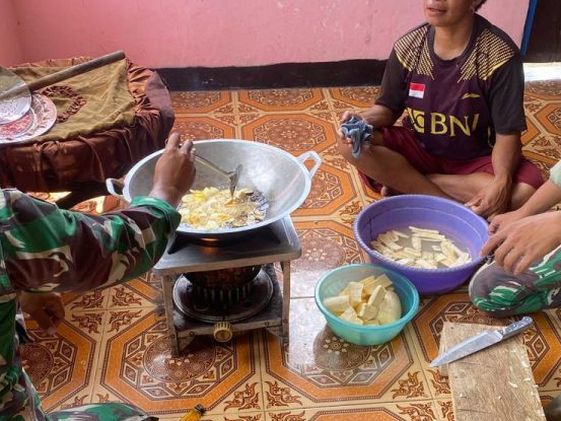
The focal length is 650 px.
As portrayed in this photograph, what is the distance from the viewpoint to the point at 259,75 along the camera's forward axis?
4.08 metres

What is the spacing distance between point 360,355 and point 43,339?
3.79ft

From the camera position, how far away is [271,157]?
2.25 m

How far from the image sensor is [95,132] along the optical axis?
8.57 feet

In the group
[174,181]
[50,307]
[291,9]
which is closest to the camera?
[174,181]

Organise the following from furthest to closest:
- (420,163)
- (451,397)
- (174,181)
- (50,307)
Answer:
(420,163)
(50,307)
(451,397)
(174,181)

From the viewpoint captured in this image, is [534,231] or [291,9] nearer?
[534,231]

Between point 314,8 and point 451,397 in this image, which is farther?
point 314,8

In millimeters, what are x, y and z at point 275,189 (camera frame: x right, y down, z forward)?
(-17, -72, 2221)

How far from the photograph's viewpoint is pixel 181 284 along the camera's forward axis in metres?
2.37

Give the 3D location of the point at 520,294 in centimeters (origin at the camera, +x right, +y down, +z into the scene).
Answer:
(85, 30, 228)

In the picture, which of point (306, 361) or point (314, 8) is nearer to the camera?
point (306, 361)

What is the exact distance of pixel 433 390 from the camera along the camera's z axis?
216 centimetres

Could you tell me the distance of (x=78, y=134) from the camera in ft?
8.47

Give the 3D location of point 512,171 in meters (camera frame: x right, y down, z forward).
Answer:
(0.96, -0.16, 2.69)

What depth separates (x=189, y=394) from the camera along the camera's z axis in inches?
85.2

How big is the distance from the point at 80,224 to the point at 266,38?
2888 mm

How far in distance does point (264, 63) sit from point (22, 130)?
6.08ft

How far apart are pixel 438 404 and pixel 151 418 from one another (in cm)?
93

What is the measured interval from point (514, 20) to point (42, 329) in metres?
3.28

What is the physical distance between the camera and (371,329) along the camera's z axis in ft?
7.11

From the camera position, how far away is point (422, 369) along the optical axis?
224 centimetres

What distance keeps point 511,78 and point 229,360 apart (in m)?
1.54
